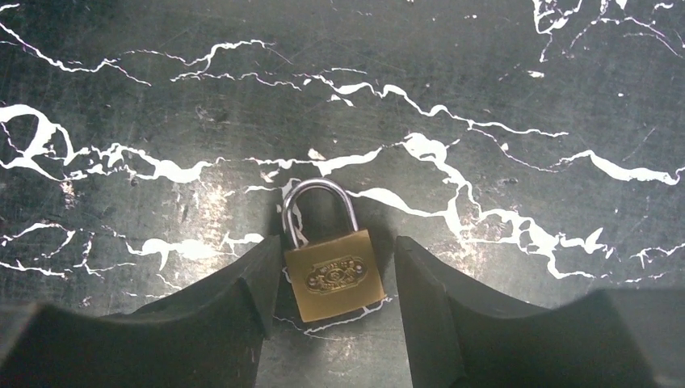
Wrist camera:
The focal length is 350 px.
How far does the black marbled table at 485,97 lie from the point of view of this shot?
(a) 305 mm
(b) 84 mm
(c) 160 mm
c
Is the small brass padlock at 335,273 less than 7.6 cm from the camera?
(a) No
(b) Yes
a
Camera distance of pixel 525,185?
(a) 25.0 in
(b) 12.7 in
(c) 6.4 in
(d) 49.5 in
c
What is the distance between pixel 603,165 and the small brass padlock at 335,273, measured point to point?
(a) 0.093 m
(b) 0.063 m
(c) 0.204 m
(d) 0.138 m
d
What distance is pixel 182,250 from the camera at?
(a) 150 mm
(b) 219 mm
a
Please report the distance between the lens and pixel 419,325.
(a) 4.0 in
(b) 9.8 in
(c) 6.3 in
a
